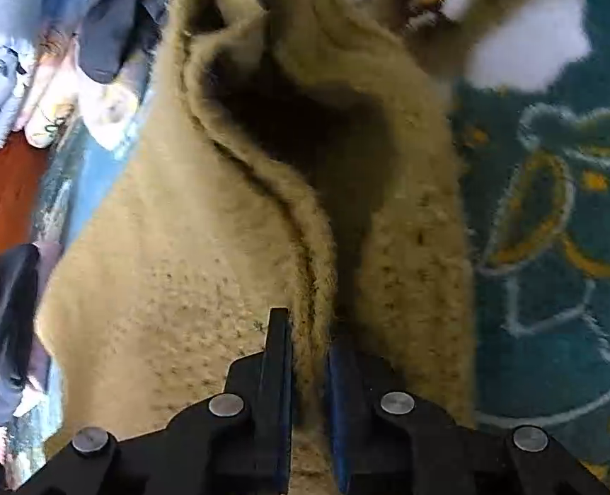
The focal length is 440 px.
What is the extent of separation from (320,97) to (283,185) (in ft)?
0.12

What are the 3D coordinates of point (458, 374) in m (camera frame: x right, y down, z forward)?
(0.039, 0.033, 0.103)

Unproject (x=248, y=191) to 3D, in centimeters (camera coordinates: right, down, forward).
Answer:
(-1.6, -1.5, 12.0)

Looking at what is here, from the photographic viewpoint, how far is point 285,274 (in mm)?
114

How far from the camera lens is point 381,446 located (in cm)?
7.1

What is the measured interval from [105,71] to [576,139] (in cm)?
54.3

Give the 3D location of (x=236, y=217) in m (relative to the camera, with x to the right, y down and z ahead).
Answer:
(-0.019, -0.008, 0.121)

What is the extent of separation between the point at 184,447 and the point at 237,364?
0.095ft

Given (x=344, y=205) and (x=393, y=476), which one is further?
(x=344, y=205)

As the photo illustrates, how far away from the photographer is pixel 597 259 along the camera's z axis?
0.09 metres

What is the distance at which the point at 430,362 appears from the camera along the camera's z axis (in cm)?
10.4

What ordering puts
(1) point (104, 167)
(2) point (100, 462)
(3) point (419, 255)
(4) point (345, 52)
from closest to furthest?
(2) point (100, 462) < (3) point (419, 255) < (4) point (345, 52) < (1) point (104, 167)

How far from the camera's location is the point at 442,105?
0.14 metres

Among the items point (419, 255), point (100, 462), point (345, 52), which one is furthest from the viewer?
point (345, 52)

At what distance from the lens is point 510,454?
0.212ft

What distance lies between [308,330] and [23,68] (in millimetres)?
1098

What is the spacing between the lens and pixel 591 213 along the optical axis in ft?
0.30

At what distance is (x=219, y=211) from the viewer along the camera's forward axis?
0.12m

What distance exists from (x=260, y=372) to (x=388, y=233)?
4.8cm

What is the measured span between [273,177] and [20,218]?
3.976 ft

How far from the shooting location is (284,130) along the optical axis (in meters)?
0.14

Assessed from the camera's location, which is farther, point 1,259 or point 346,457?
point 1,259

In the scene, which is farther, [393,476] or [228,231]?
[228,231]
